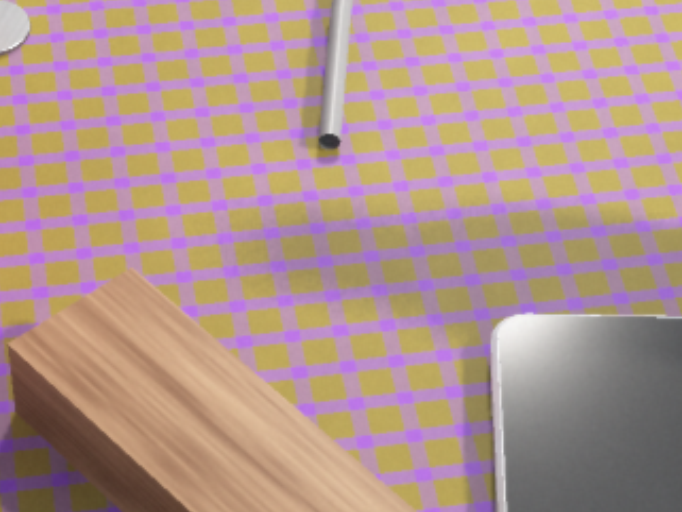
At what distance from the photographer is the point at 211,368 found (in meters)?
0.628

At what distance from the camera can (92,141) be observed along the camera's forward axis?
2.373 ft

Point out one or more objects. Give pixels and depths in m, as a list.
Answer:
- block (217, 468): 0.606 m

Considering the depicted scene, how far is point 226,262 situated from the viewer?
0.691 m

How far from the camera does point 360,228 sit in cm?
70.1
